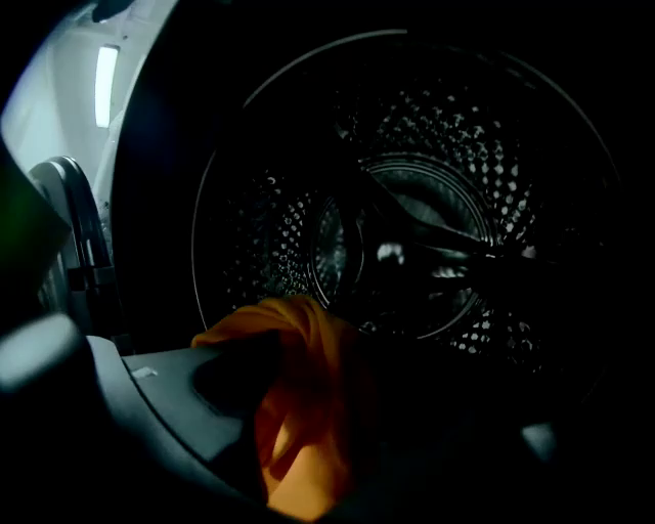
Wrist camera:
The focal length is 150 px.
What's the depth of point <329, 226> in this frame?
46.7 centimetres
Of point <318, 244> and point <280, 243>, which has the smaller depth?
Point <280, 243>
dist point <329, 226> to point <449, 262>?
34.4 centimetres
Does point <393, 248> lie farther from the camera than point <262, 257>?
Yes
